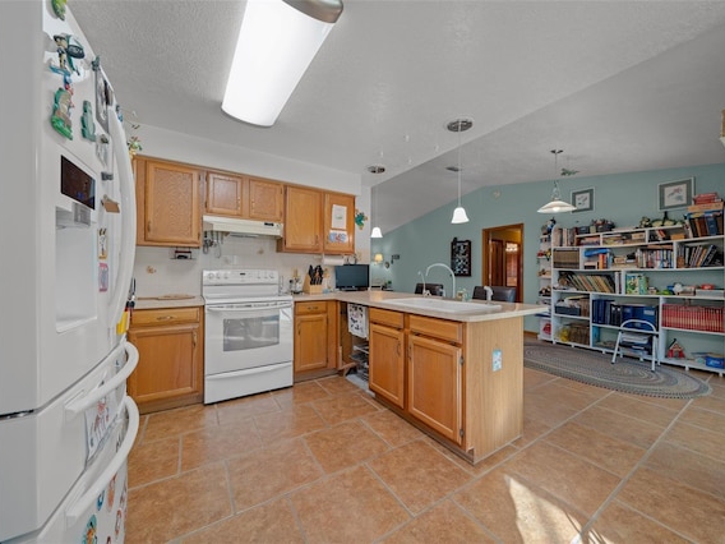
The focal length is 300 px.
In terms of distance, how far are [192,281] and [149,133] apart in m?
1.41

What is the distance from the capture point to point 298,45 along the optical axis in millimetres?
1662

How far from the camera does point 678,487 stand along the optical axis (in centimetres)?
159

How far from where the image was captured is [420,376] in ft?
6.99

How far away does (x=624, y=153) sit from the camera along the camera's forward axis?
3.54 metres

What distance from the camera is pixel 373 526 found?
1389 millimetres

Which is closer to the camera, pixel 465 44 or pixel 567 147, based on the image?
pixel 465 44

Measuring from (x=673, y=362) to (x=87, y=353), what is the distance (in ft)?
18.0

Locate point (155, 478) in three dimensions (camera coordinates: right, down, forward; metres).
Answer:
(-1.17, 1.16, 1.75)

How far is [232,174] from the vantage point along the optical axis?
123 inches

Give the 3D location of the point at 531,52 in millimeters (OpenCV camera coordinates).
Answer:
(1003, -1293, 1755)

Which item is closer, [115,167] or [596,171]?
[115,167]

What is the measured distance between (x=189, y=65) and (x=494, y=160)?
3.81 metres

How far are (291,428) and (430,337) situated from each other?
1236 millimetres

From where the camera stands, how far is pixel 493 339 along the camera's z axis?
1.91 meters

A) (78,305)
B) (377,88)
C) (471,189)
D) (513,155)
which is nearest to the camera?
(78,305)

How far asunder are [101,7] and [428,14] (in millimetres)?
1635

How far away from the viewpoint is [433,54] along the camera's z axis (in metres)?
1.80

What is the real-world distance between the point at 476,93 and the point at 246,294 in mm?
2680

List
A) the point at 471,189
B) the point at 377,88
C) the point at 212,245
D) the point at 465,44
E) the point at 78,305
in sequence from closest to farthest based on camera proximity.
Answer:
the point at 78,305, the point at 465,44, the point at 377,88, the point at 212,245, the point at 471,189

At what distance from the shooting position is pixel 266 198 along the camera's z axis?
3287 mm

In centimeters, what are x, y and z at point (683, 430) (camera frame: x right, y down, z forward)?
(236, 117, 214)

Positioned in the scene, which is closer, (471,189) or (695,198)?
(695,198)
